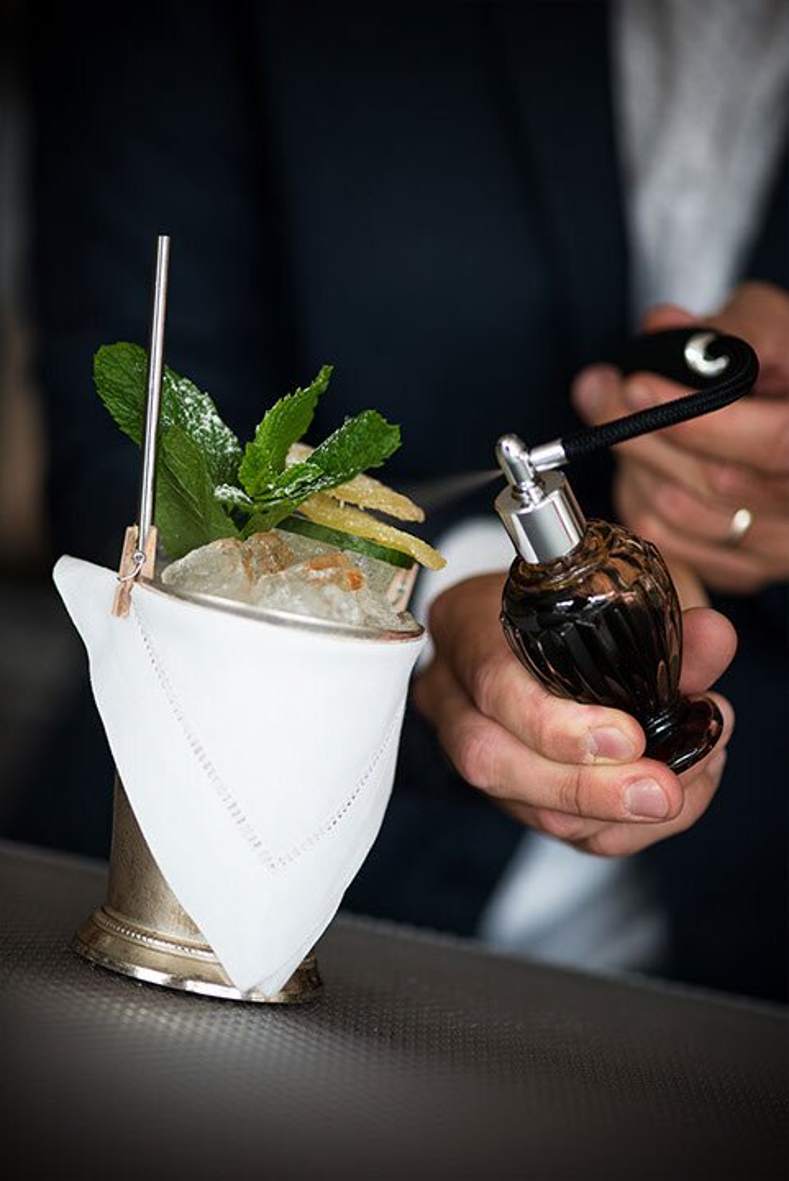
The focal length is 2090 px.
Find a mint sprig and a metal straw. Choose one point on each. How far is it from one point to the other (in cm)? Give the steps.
Mint sprig: pixel (218, 458), depth ≈ 61.8 cm
Metal straw: pixel (153, 389), depth ≈ 58.3 cm
Offset across the image ≈ 2.3 cm
Depth offset = 61.8 − 58.3 = 3.5 cm
Distance = √(offset across the image² + depth offset²) = √(2.3² + 3.5²) = 4.2 cm
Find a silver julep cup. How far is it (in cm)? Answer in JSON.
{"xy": [145, 889], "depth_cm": 60.8}
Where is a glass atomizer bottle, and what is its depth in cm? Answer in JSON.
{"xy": [611, 569], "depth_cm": 59.4}
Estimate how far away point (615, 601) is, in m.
0.594
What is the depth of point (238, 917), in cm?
59.5
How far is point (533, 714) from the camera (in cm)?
64.9
